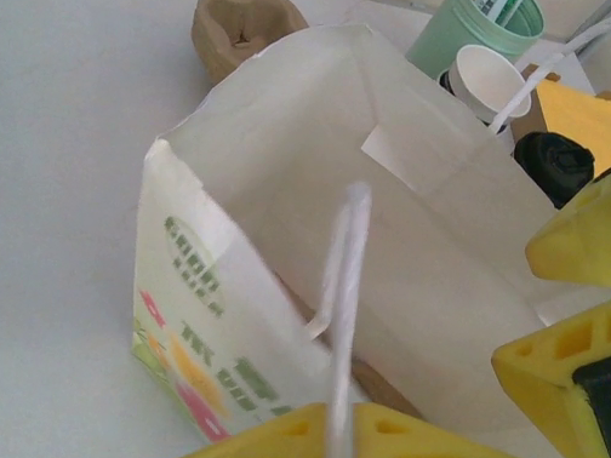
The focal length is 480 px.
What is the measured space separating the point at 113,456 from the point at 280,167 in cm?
22.7

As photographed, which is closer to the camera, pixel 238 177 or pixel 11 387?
pixel 238 177

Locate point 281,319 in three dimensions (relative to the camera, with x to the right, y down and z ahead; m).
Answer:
(-0.006, 0.025, 0.134)

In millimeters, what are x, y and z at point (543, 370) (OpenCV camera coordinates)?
(53, 31, 101)

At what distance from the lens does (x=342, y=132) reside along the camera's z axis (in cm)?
23.9

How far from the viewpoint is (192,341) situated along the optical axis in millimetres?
200

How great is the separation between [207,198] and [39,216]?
0.300 m

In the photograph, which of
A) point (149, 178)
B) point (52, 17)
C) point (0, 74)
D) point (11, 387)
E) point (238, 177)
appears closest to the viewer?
point (149, 178)

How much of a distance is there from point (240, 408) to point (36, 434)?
0.645 ft

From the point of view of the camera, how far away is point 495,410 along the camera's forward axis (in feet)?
0.928

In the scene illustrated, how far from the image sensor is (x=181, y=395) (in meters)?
0.301

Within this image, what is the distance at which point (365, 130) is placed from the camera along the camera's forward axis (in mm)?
229

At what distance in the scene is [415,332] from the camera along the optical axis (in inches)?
11.67

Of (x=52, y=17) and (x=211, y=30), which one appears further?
(x=52, y=17)

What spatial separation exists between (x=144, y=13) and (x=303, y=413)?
1.735 feet

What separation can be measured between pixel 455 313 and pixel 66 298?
0.278 meters

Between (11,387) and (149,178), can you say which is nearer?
(149,178)

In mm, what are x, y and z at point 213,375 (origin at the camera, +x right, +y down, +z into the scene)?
(-38, 62, 201)

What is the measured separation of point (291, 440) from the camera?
7.4 cm

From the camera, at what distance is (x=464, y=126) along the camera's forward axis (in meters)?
0.197

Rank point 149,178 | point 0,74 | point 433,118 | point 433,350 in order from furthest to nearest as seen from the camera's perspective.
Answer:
point 0,74 > point 433,350 > point 433,118 > point 149,178

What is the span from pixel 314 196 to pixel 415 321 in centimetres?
9.9

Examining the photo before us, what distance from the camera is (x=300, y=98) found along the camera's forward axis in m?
0.212
